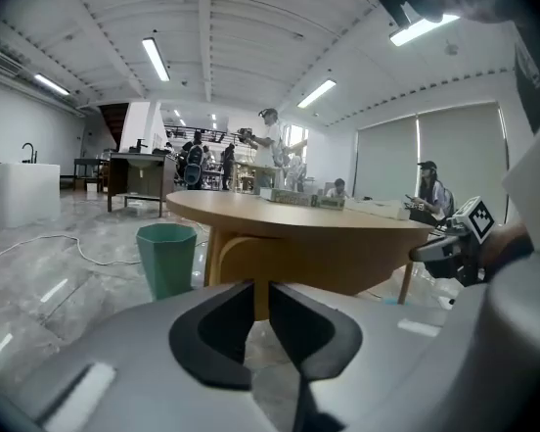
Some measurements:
1. Tell me: pixel (267, 213) or pixel (387, 212), which is nearer the camera?
Pixel (267, 213)
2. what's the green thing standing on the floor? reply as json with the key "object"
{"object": "trash bin"}
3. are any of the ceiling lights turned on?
yes, several are on
4. What depth does the camera see pixel (247, 74) at in meters? Roughly is fine.
2.4 m
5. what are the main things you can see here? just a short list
round wooden table, bin, people, ceiling lights, gripper jaws, desk, faucet
6. Tell me how far into the scene pixel (318, 129) sits, measured from the camera. Give it in meters. Roughly is fine.
4.4 m
7. Which of the two, the green bin at (167, 260) or pixel (151, 106), is further from the camera?
Pixel (151, 106)
